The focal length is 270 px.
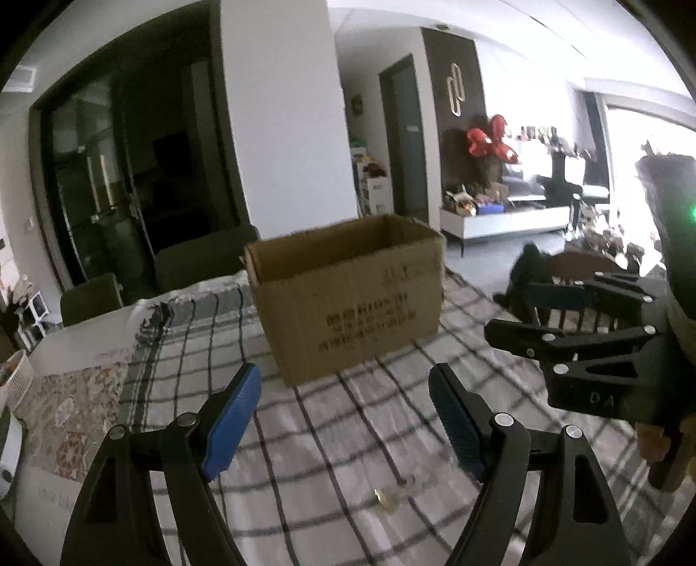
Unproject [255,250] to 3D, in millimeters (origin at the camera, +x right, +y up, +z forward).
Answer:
(-128, 64, 363)

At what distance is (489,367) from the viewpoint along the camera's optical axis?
11.75 inches

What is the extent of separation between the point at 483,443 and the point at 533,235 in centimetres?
338.1

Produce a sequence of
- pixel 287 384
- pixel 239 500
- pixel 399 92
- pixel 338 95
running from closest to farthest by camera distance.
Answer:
1. pixel 239 500
2. pixel 287 384
3. pixel 338 95
4. pixel 399 92

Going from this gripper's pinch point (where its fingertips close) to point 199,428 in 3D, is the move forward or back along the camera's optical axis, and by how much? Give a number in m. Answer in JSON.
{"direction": "back", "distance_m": 0.060}

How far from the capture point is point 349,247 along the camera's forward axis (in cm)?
41.2

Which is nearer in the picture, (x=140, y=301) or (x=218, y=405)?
(x=218, y=405)

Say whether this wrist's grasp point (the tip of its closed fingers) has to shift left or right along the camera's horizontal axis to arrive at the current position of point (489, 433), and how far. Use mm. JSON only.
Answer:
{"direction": "right", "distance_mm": 45}

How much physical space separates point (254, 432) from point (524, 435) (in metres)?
0.280

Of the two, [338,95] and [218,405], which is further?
[338,95]

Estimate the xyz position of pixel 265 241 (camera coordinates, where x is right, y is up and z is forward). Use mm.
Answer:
(-113, 77, 363)

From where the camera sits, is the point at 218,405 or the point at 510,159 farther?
the point at 510,159

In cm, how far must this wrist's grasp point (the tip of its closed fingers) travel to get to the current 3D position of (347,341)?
18.4

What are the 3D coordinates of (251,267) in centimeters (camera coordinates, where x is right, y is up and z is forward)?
(-11.2, 3.4, 30.6)

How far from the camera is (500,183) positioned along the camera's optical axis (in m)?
2.237

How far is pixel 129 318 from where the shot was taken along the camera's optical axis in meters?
0.544

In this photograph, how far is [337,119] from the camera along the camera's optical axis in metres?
1.188

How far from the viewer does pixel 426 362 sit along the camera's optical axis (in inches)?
12.95

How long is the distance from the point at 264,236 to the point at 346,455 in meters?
1.316

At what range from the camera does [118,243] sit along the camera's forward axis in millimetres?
1215

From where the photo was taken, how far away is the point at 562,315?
1.456 ft

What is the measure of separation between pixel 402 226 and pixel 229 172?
1157 millimetres

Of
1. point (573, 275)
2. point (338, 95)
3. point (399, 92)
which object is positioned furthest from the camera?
point (399, 92)

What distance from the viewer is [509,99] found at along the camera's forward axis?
1912 millimetres

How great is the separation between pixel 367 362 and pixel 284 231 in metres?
1.196

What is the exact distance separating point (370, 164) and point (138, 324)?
3640 mm

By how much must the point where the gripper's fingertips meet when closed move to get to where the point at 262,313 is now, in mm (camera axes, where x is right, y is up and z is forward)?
(-82, 17, 128)
